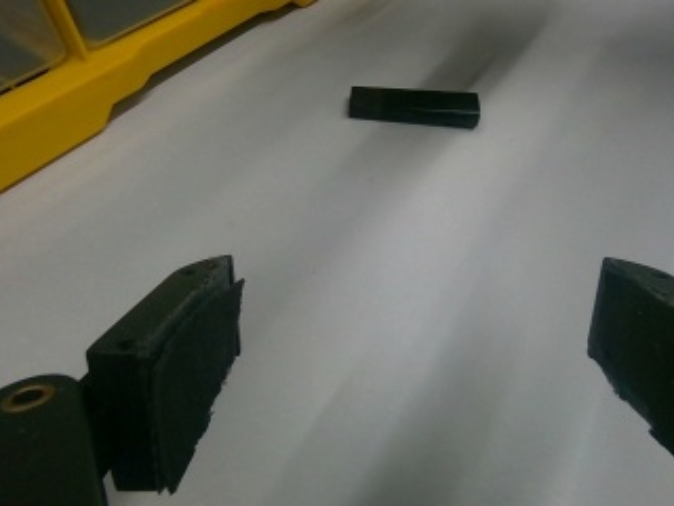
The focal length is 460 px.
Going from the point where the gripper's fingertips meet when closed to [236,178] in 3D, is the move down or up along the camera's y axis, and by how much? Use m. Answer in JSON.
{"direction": "up", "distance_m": 0.039}

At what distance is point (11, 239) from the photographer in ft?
0.584

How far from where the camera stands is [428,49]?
0.834ft

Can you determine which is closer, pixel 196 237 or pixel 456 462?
pixel 456 462

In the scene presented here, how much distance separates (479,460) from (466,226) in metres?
0.088

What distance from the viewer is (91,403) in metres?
0.069

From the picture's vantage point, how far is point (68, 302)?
0.163 meters

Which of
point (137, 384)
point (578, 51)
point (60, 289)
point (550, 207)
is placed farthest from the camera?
point (578, 51)

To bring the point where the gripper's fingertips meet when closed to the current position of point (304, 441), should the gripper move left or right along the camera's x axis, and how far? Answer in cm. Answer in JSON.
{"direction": "left", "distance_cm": 2.9}

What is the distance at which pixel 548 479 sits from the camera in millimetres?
128

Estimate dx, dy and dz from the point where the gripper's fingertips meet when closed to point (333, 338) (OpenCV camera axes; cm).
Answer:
(-2.0, 2.1, 4.2)

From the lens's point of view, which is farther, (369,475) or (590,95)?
(590,95)

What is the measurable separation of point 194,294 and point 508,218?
142 millimetres

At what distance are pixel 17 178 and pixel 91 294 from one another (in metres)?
0.066

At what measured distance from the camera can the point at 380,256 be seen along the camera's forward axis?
173mm

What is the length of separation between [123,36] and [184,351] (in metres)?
0.189

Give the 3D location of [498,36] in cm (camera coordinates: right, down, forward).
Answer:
(9.6, -12.8, 26.3)

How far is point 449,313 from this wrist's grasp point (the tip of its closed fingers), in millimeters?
53

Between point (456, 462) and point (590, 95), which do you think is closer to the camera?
point (456, 462)

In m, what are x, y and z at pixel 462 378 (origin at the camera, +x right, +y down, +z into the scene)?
(0.041, 0.041, 0.146)

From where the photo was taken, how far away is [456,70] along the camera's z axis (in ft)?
0.798

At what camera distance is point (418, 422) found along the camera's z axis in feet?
0.452

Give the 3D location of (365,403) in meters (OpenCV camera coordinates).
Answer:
(0.009, 0.047, 0.141)

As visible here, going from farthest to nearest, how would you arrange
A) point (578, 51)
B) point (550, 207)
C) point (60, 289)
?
point (578, 51) → point (550, 207) → point (60, 289)

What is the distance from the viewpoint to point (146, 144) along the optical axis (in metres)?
0.208

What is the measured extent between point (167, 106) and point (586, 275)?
200 millimetres

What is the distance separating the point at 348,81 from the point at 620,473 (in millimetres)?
203
